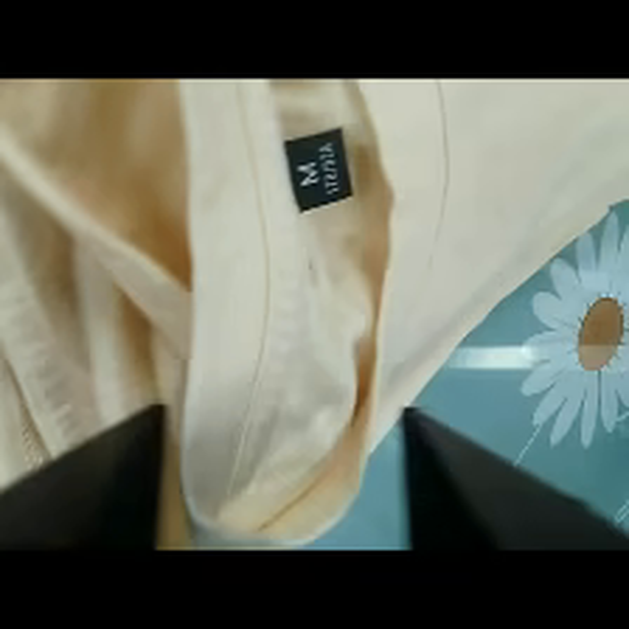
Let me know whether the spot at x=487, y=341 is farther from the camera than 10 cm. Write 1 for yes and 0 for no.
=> 1
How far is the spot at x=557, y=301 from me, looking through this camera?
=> Looks like 31.7 cm.
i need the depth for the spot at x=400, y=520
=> The camera is 28.7 cm from the spot at x=400, y=520.
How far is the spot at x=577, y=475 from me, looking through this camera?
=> I'd estimate 35.5 cm.
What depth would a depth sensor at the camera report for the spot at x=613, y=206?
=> 32.6 cm, roughly.
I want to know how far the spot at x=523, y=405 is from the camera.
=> I'd say 31.9 cm.
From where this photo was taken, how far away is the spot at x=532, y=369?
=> 31.7 cm, roughly.
